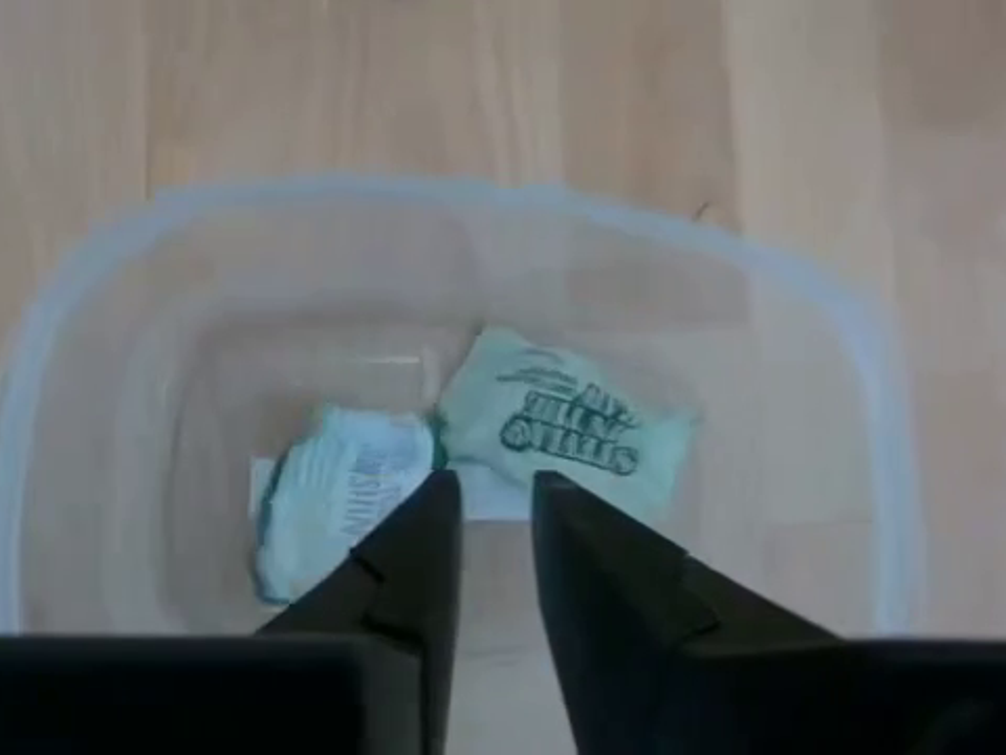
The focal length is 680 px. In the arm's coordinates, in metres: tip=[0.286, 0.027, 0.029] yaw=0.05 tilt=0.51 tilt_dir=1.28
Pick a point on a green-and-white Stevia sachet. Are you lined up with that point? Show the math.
Green-and-white Stevia sachet: pixel (537, 416)
Going straight down, the gripper lands at: (442, 487)
Offset right in the picture ≈ 0.019 m
Offset up in the picture ≈ 0.015 m
Picture right, in the arm's axes = (cos(yaw), sin(yaw)) = (cos(0.05), sin(0.05)) = (0.999, 0.050)
Picture up, in the arm's axes = (-sin(yaw), cos(yaw)) = (-0.050, 0.999)
Move = offset right × picture right + offset up × picture up = 0.019 × (0.999, 0.050) + 0.015 × (-0.050, 0.999) = (0.018, 0.016) m
Goal = tip + move = (0.286, 0.027) + (0.018, 0.016) = (0.304, 0.043) m
Distance to move = √(0.018² + 0.016²) = 0.024 m
Lined up (within 0.02 m)? 0.024 ≥ 0.02, so no
